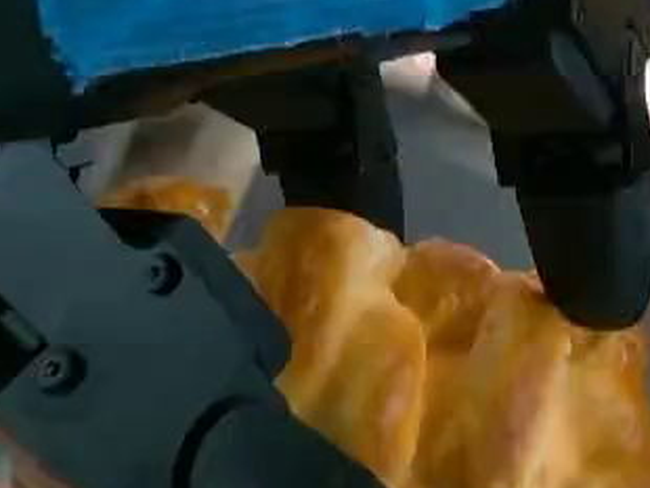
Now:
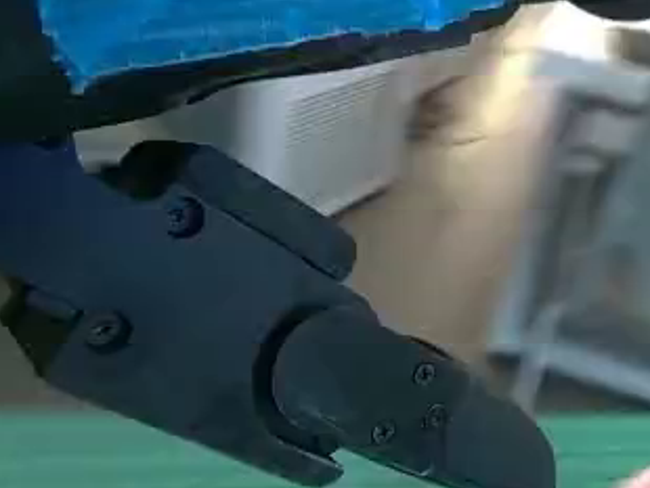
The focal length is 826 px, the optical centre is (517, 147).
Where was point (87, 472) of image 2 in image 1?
out of view
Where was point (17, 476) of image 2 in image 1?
out of view
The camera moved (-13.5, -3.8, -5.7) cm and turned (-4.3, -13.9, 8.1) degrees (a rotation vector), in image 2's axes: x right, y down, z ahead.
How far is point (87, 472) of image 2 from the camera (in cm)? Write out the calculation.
Match in image 1: out of view, so can't triangulate
Depth by eye ≈ 37.4 cm
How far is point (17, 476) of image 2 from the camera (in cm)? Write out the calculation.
Match in image 1: out of view, so can't triangulate
Depth by eye ≈ 36.2 cm
